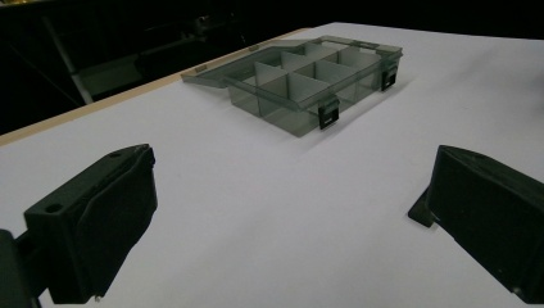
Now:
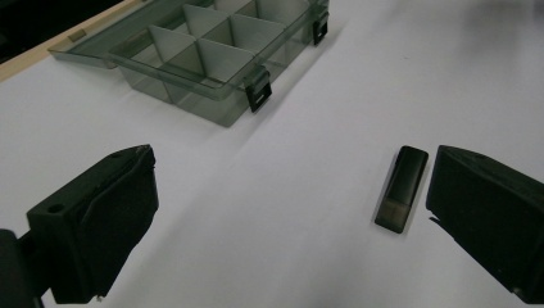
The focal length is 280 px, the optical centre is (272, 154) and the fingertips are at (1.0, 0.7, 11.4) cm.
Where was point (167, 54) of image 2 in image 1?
[263, 81]
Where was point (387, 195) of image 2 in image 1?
[422, 198]
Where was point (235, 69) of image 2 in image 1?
[312, 93]
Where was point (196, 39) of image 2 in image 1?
[288, 72]
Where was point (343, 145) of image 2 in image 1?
[391, 161]
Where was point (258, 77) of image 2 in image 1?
[329, 102]
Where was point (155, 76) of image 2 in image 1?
[254, 93]
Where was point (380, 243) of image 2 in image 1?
[411, 234]
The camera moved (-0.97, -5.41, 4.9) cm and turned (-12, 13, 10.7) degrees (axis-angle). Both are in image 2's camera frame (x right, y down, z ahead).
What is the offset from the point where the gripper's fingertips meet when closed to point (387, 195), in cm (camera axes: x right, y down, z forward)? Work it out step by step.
In image 1: (422, 198)
Lens distortion: small
Corrected for the turn = (422, 198) rotated by (12, -13, -10.7) degrees = (348, 117)
Shift in y = 117 - 195 = -78 px
Pixels from centre = 117 - 154 = -37 px
Depth = (focal length × move down - pixels from centre × move ahead) / shift = (280 × (-5.41) - (-37) × 4.9) / (-78) = (-1514.8 - (-181.3)) / (-78) = -1333.5 / (-78) = 17.1 cm
Right of the camera = (x - centre x) × depth / focal length = (387 - 272) × 17.1 / 280 = 7.0 cm
Down from the camera = (y - centre y) × depth / focal length = (195 - 154) × 17.1 / 280 = 2.5 cm
Offset = (right, down, depth) - fingertips = (7.0, 2.5, 17.1) - (1.0, 0.7, 11.4) = (6.0, 1.8, 5.7) cm
Between the fingers? no
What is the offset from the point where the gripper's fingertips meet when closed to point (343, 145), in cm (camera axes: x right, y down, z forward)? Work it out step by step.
In image 1: (391, 161)
Lens distortion: small
Corrected for the turn = (391, 161) rotated by (12, -13, -10.7) degrees = (317, 88)
Shift in y = 88 - 145 = -57 px
Pixels from centre = 88 - 154 = -66 px
Depth = (focal length × move down - pixels from centre × move ahead) / shift = (280 × (-5.41) - (-66) × 4.9) / (-57) = (-1514.8 - (-323.4)) / (-57) = -1191.4 / (-57) = 20.9 cm
Right of the camera = (x - centre x) × depth / focal length = (343 - 272) × 20.9 / 280 = 5.3 cm
Down from the camera = (y - centre y) × depth / focal length = (145 - 154) × 20.9 / 280 = -0.7 cm
Offset = (right, down, depth) - fingertips = (5.3, -0.7, 20.9) - (1.0, 0.7, 11.4) = (4.3, -1.4, 9.5) cm
Between the fingers? no
